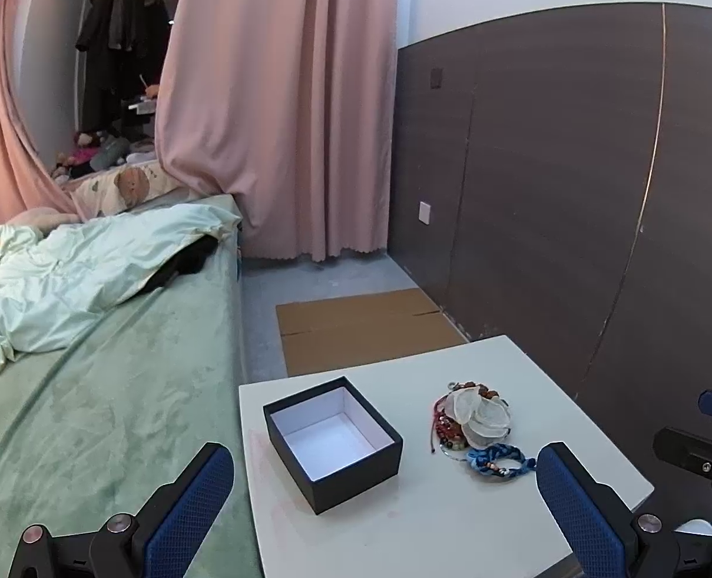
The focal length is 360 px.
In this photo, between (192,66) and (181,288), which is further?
(192,66)

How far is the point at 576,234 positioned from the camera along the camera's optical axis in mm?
782

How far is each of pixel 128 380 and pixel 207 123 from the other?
1324mm

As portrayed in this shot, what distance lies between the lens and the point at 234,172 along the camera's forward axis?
1590mm

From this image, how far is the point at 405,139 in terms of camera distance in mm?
1664

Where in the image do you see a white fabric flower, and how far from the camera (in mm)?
[483, 415], 383 mm

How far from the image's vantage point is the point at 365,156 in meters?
1.707

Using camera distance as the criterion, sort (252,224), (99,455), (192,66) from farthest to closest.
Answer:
(252,224)
(192,66)
(99,455)

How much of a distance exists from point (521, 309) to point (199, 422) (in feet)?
3.072

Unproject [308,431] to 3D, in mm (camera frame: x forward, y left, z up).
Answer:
(400, 58, -165)

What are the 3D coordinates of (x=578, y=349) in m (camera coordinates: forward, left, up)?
(0.795, -0.570, -0.140)

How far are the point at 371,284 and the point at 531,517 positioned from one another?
1486 millimetres

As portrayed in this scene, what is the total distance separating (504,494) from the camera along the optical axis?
1.031ft

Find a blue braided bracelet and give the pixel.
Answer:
[500, 459]

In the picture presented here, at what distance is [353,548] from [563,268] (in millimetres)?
840

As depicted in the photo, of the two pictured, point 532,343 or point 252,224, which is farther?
point 252,224

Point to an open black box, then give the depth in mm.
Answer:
(334, 443), 384 mm

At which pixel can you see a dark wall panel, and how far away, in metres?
[615, 195], 0.642 metres

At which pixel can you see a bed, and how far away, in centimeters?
[85,401], 41.9 centimeters

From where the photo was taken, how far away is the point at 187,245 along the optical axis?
815 millimetres

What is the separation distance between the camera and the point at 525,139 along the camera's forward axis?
2.990 ft

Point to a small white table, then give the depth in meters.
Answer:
[427, 554], 0.261 meters

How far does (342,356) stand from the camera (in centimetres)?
124.5
